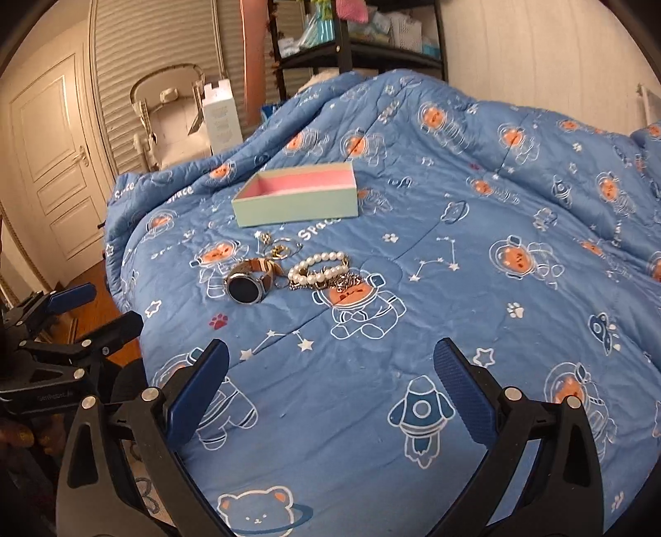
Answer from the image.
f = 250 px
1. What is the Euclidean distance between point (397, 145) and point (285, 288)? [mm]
426
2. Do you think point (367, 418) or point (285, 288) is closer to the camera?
point (367, 418)
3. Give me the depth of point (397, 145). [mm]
510
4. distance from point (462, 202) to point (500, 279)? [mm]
168
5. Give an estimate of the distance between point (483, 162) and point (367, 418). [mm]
539
